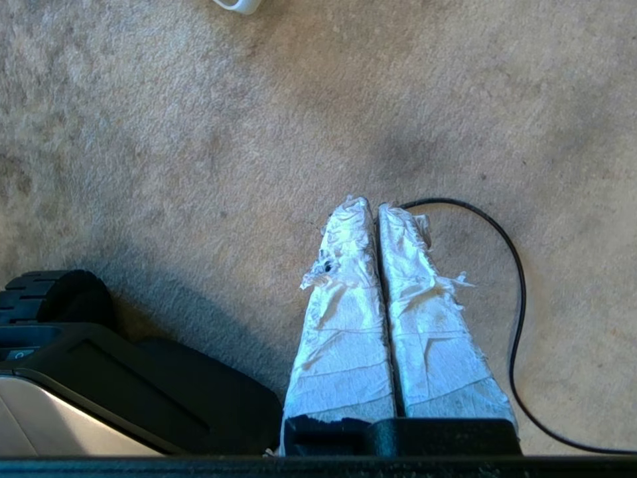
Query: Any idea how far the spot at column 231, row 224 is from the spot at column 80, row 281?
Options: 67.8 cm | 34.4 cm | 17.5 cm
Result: 17.5 cm
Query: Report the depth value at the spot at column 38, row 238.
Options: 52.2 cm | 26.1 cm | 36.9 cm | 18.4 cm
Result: 52.2 cm
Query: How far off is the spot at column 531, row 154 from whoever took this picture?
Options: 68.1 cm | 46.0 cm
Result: 46.0 cm
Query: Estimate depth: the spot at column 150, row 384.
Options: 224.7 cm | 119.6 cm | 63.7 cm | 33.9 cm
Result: 33.9 cm
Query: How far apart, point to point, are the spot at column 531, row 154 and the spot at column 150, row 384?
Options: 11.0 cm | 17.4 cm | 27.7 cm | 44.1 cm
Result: 44.1 cm
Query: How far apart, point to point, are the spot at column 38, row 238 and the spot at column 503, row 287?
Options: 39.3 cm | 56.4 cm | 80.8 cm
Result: 56.4 cm
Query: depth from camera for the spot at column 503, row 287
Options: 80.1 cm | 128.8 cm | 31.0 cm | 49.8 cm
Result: 49.8 cm
